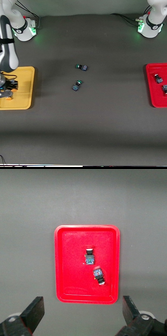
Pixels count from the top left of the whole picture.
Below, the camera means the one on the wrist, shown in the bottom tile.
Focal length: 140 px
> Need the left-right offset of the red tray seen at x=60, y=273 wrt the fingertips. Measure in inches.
5.1 to the left
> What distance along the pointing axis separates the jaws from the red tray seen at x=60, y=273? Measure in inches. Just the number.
16.6
